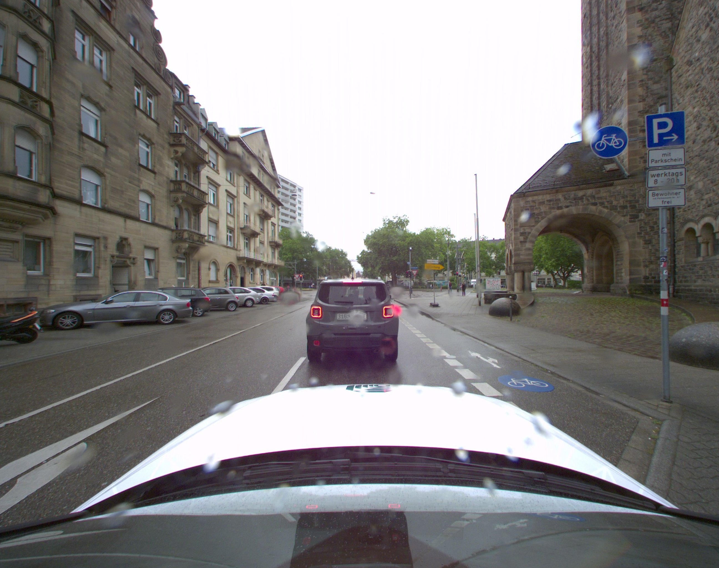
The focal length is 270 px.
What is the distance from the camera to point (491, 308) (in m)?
11.9

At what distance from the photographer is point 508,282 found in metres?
22.2

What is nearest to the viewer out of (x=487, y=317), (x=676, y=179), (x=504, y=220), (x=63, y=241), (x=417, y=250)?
(x=676, y=179)

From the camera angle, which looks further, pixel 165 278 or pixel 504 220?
pixel 504 220

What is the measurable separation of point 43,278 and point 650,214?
29644 mm

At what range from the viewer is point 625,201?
14.5 meters

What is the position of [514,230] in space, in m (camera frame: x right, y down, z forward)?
(9.28, -3.18, 16.61)

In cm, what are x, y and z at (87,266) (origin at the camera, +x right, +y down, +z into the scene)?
(-1519, -84, 1476)

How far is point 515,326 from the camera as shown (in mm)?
9105

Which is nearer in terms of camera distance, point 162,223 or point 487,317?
point 487,317

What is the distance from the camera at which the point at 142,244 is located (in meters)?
17.6

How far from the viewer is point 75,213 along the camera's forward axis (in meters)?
13.4

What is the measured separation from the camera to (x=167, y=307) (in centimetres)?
1129

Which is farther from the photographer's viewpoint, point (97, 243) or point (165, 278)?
point (165, 278)

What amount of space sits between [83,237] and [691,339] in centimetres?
2256

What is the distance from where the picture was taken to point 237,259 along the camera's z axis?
3109 cm

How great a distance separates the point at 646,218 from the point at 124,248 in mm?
29748

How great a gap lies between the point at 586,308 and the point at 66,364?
1701 cm

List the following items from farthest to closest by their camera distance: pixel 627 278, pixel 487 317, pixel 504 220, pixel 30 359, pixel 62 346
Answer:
pixel 504 220 → pixel 627 278 → pixel 487 317 → pixel 62 346 → pixel 30 359

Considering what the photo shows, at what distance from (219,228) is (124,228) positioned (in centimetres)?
1142

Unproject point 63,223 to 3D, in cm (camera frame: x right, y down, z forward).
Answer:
(-1444, -277, 1290)

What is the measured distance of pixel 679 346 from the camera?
16.0 feet

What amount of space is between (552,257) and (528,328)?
61451 mm
